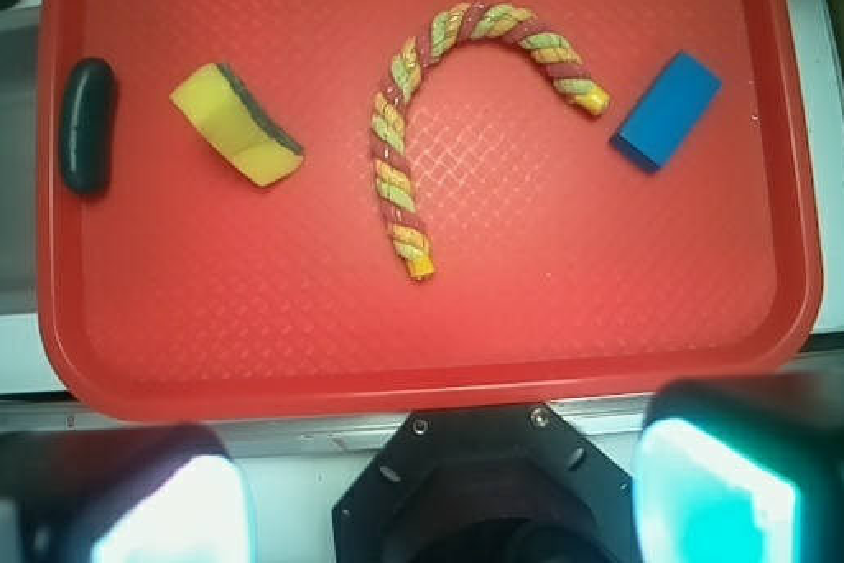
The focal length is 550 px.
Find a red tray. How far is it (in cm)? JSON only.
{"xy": [441, 343], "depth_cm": 28.0}
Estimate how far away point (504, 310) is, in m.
0.28
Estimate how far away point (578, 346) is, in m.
0.28
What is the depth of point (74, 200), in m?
0.28
